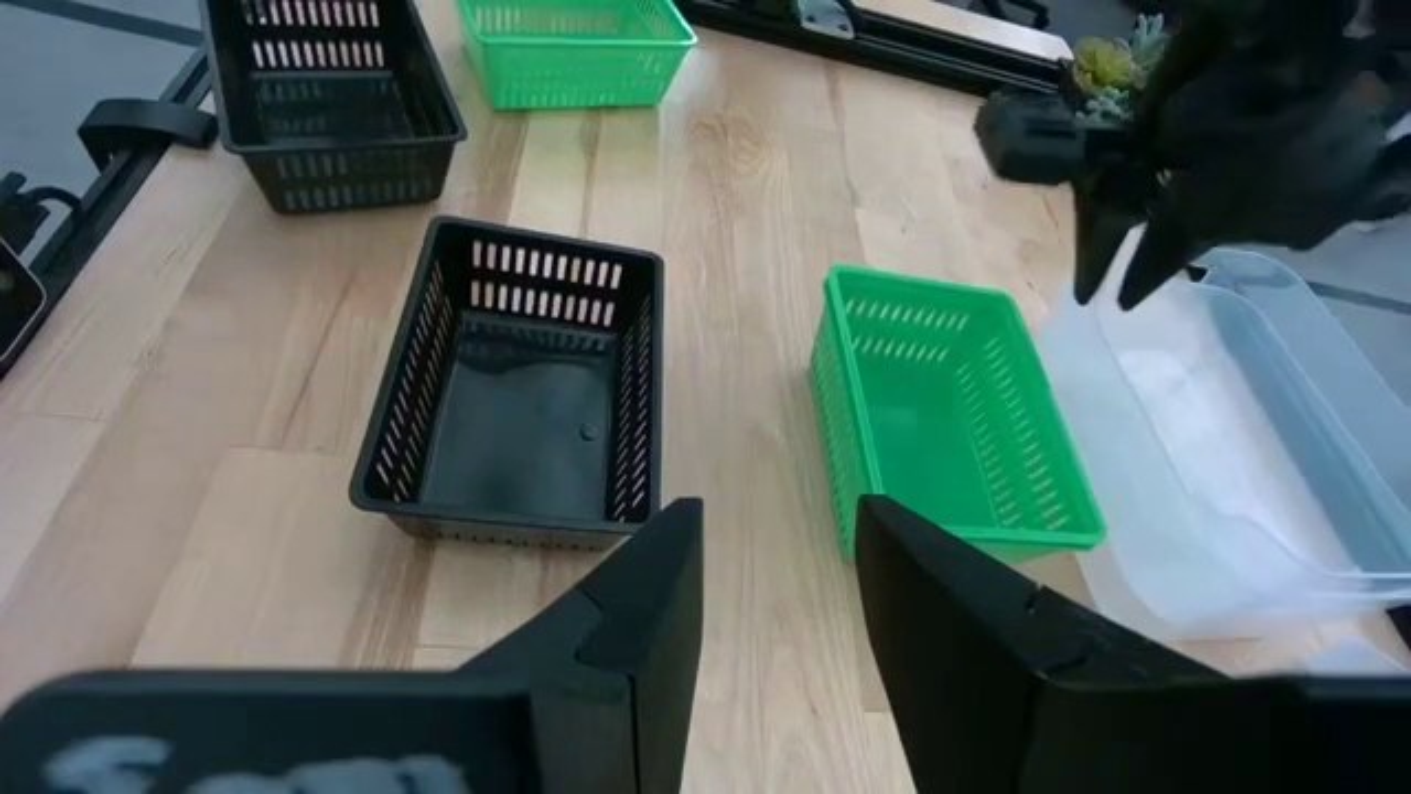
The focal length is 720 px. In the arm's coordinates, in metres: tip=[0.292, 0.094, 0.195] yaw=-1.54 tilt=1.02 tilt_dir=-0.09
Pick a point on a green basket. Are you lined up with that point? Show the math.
Green basket: at (953, 409)
Going straight down, the gripper lands at: (637, 772)
Gap right in the picture ≈ 0.169 m
Gap up in the picture ≈ 0.195 m
Picture right, in the arm's axes = (cos(yaw), sin(yaw)) = (cos(-1.54), sin(-1.54)) = (0.031, -1.000)
Picture up, in the arm's axes = (-sin(yaw), cos(yaw)) = (1.000, 0.031)
Move = gap right × picture right + gap up × picture up = 0.169 × (0.031, -1.000) + 0.195 × (1.000, 0.031) = (0.200, -0.163) m
New position = tip + move = (0.292, 0.094) + (0.200, -0.163) = (0.492, -0.069) m
Distance to move = √(0.200² + (-0.163)²) = 0.258 m
Lined up (within 0.02 m)? 0.258 ≥ 0.02, so no
